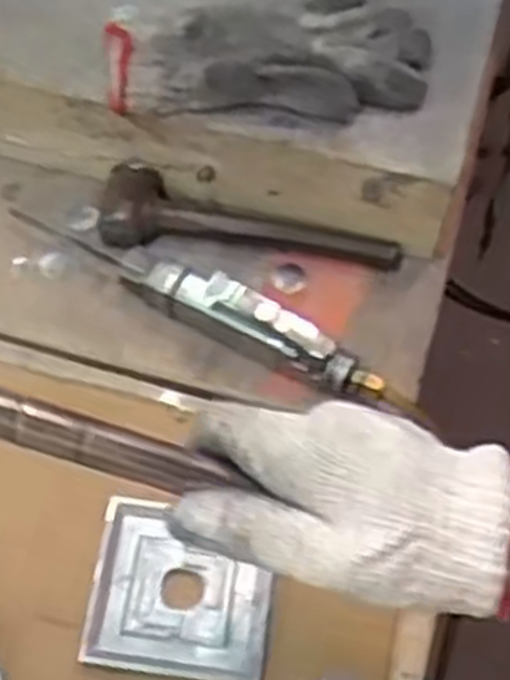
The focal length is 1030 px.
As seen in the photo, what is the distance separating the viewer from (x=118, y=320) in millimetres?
623

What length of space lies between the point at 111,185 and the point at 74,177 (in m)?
0.03

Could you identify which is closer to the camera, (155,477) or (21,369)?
(155,477)

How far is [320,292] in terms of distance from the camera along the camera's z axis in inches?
25.09

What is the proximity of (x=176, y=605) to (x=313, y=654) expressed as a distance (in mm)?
73

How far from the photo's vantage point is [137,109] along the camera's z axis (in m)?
0.62

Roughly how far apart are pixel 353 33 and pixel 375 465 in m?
0.35

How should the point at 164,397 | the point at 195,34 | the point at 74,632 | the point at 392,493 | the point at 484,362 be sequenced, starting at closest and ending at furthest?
the point at 392,493, the point at 74,632, the point at 164,397, the point at 195,34, the point at 484,362

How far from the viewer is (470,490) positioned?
1.316ft

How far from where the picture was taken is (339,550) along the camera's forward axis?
1.280ft

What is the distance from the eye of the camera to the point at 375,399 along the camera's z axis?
1.915 ft

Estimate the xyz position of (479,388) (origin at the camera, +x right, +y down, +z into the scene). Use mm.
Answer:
(315, 69, 1462)

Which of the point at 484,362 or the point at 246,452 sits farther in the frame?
the point at 484,362

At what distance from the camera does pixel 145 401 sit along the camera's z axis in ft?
1.94

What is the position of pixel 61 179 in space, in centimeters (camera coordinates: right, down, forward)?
(-13.1, -10.8, 68.9)

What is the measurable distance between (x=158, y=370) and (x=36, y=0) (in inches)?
10.99

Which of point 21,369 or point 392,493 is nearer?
point 392,493

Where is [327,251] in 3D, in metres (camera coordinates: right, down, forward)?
(0.046, -0.056, 0.654)

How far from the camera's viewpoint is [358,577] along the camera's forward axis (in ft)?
1.28

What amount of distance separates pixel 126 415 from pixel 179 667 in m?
0.15

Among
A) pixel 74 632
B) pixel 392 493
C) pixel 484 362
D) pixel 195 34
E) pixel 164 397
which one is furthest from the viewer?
pixel 484 362

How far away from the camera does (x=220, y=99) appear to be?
2.025 feet

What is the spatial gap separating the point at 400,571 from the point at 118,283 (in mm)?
302
